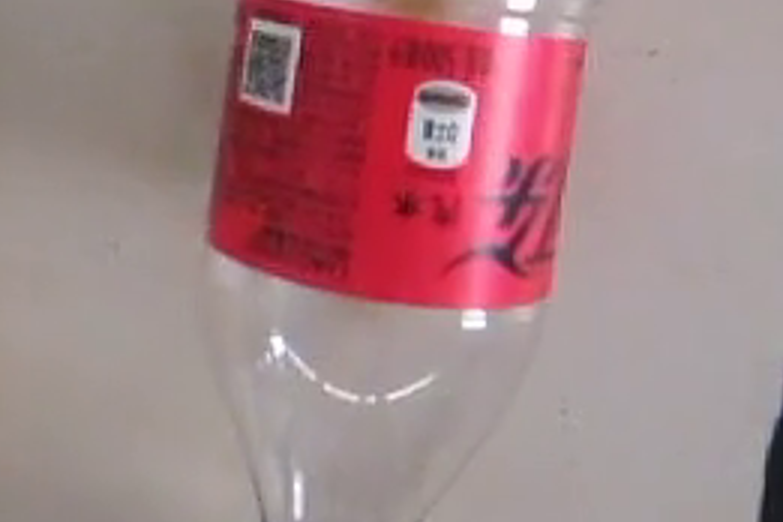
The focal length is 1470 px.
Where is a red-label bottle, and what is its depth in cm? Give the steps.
Position in the image: (394, 178)
Edge pixels: (224, 129), (565, 181)
Size in the image = sqrt((565 - 224)^2 + (181 - 129)^2) = 345 px
Real size: about 5.8 cm
Distance from the camera = focal length * real size / size in the image = 1470 * 5.8 / 345 = 24.7 cm
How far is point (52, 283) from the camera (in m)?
0.300
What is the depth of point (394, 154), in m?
0.232
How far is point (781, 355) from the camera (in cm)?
28.9
